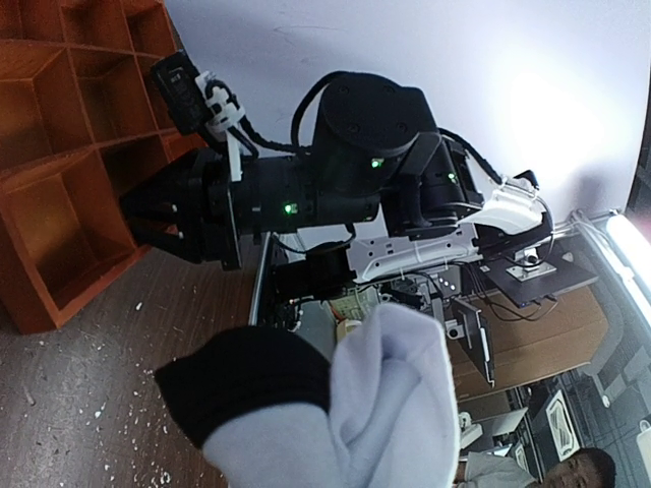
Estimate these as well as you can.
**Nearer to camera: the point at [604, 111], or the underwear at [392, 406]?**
The underwear at [392, 406]

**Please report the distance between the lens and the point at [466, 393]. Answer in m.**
Approx. 2.879 m

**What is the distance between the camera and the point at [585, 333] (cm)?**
Approx. 235.1 cm

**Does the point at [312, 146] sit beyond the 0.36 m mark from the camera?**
No

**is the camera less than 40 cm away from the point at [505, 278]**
No

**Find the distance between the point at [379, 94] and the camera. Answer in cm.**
Approx. 17.6 cm

